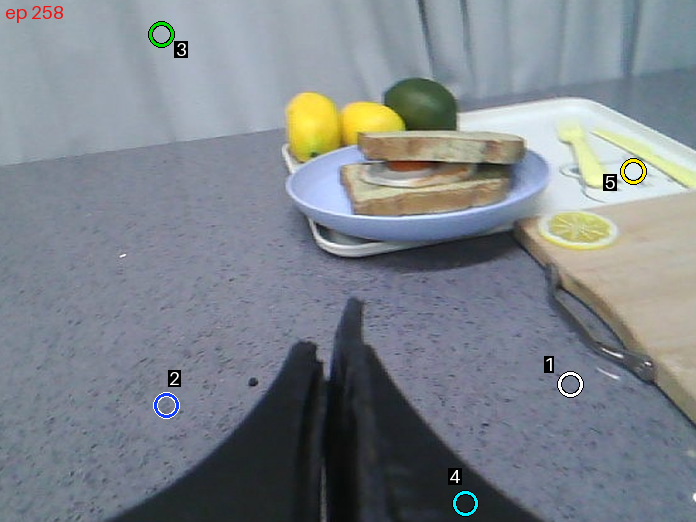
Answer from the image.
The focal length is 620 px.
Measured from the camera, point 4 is 7 cm away.
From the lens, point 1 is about 36 cm away.
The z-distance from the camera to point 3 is 70 cm.
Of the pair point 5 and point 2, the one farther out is point 5.
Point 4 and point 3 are 73 cm apart.
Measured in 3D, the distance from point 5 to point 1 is 32 cm.
